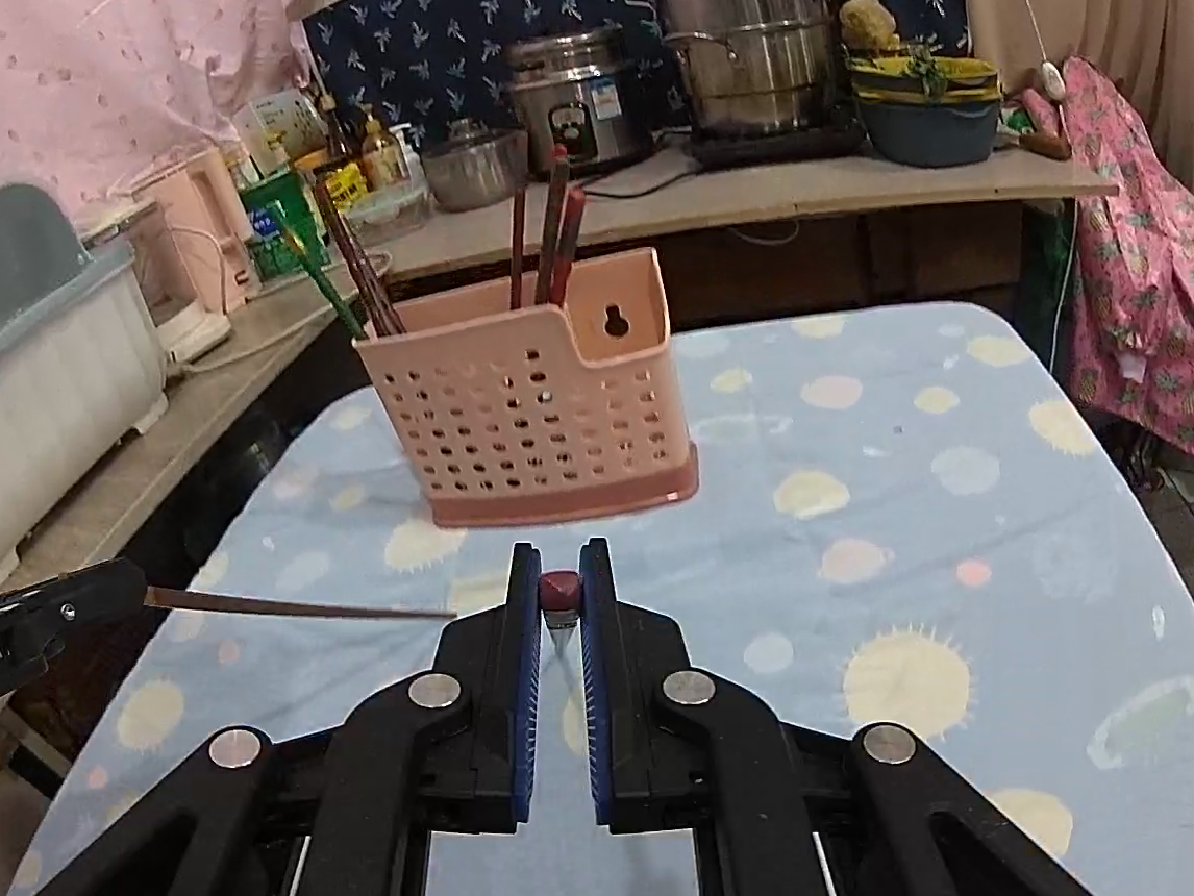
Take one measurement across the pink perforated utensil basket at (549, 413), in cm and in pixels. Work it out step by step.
Real size: about 16.1 cm
Edge pixels: (501, 278), (552, 522)
Size in the image = sqrt((552 - 501)^2 + (522 - 278)^2) = 249 px
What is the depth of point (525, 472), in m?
0.404
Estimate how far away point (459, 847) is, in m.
0.239
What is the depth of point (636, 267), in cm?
38.5
